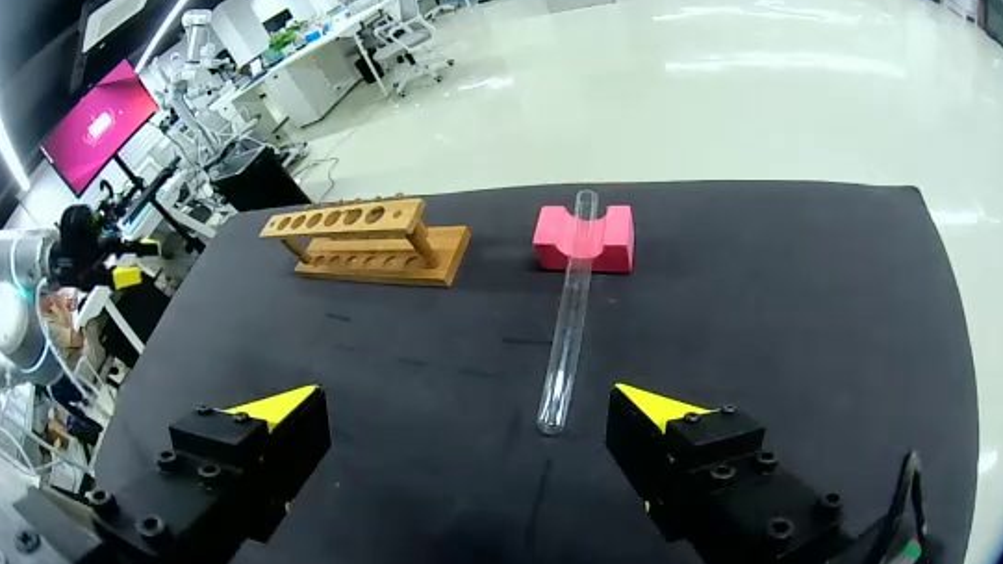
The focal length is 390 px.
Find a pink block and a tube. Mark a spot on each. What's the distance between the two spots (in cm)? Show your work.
Pink block: pixel (610, 247), depth ≈ 29.3 cm
Tube: pixel (573, 299), depth ≈ 30.3 cm
Offset in the image plane ≈ 4.9 cm
Depth offset = 30.3 − 29.3 = 1.0 cm
Total distance = √(offset in the image plane² + depth offset²) = √(4.9² + 1.0²) = 5.0 cm
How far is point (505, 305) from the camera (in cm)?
33.6
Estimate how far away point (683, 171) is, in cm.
142.8
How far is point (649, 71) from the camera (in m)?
2.00
